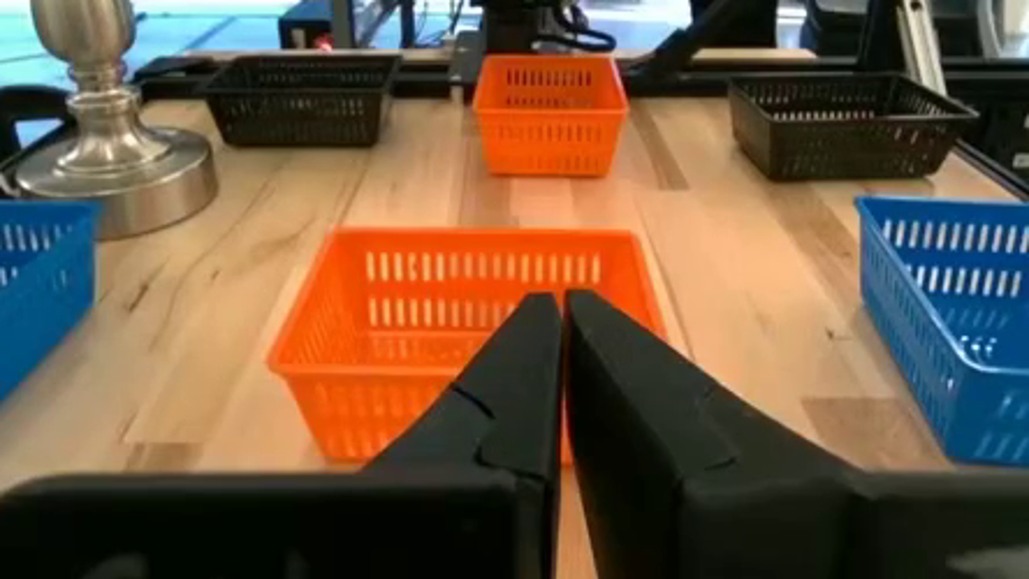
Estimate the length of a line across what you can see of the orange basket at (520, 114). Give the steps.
Physical size ≈ 10.8 cm
Edge pixels: (476, 115), (624, 115)
Size in pixels = 624 − 476 = 148 px
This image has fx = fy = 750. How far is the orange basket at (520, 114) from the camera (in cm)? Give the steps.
Distance from the camera = focal length × physical size / size in pixels = 750 × 10.8 / 148 = 54.7 cm
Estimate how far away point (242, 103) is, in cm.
61.8
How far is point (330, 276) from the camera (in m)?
0.353
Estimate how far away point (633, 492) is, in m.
0.069
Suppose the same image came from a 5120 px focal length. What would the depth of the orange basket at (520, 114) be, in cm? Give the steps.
Distance from the camera = focal length × physical size / size in pixels = 5120 × 10.8 / 148 = 373.6 cm
